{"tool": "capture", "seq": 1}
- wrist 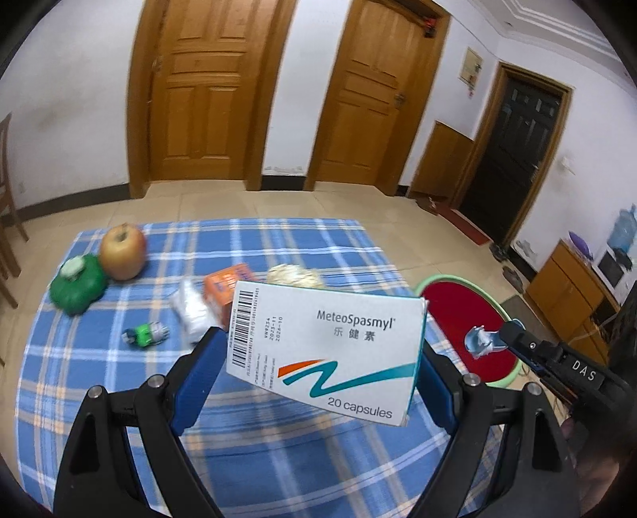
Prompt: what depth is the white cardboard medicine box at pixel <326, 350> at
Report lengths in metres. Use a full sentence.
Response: The distance from the camera to the white cardboard medicine box at pixel <326, 350> comes out to 0.1 m.

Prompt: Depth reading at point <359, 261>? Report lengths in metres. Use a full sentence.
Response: From the viewpoint of this photo, point <359, 261> is 0.4 m away.

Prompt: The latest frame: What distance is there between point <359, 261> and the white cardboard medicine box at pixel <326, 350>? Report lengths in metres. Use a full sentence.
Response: The segment joining point <359, 261> and the white cardboard medicine box at pixel <326, 350> has a length of 0.3 m.

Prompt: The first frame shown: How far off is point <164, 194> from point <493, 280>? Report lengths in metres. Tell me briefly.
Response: distance from point <493, 280> to point <164, 194> is roughly 2.5 m

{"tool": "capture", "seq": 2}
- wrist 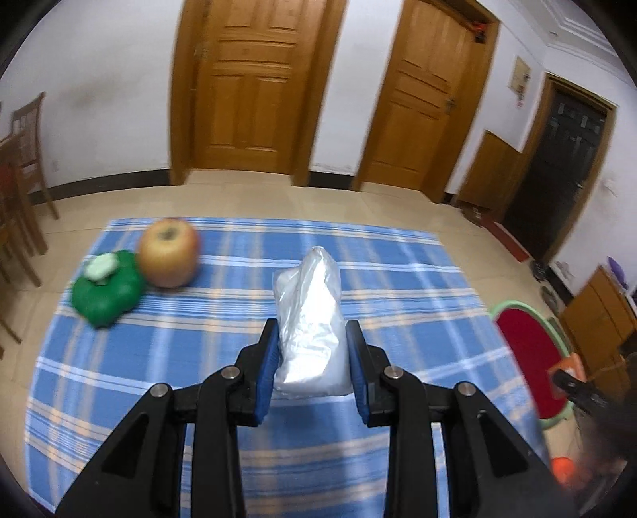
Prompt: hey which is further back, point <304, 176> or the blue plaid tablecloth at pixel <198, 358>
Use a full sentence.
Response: Of point <304, 176> and the blue plaid tablecloth at pixel <198, 358>, the one with the larger depth is point <304, 176>.

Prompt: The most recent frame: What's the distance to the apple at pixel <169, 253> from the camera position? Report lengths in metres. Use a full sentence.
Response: Measured from the camera, the apple at pixel <169, 253> is 0.2 m away.

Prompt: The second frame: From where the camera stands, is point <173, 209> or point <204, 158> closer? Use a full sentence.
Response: Of point <204, 158> and point <173, 209>, the one nearer the lens is point <173, 209>.

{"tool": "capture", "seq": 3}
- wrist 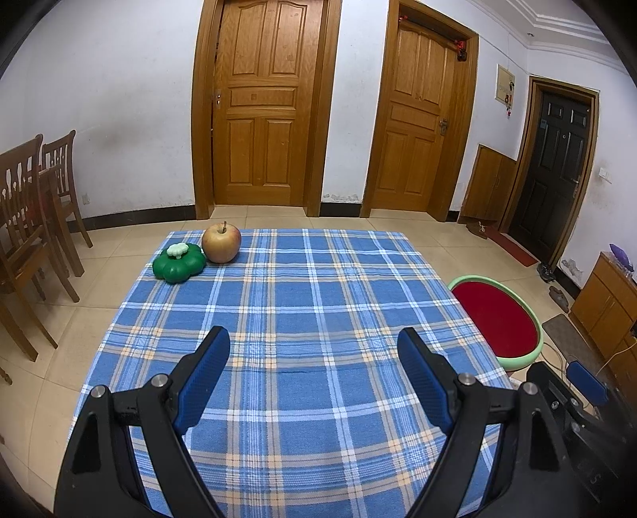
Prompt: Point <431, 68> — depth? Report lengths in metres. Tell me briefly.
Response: The camera is separated from point <431, 68> by 1.5 m.

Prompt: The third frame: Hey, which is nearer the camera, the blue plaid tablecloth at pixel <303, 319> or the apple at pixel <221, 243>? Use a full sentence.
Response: Between the apple at pixel <221, 243> and the blue plaid tablecloth at pixel <303, 319>, the nearer to the camera turns out to be the blue plaid tablecloth.

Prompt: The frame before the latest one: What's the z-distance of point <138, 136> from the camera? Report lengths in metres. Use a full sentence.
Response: From where the picture was taken, point <138, 136> is about 1.1 m away.

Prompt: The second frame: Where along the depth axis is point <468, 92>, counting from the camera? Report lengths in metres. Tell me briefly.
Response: Point <468, 92> appears at a camera distance of 1.4 m.

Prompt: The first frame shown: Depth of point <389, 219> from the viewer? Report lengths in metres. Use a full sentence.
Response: Relative to the camera, point <389, 219> sits at a depth of 1.9 m.

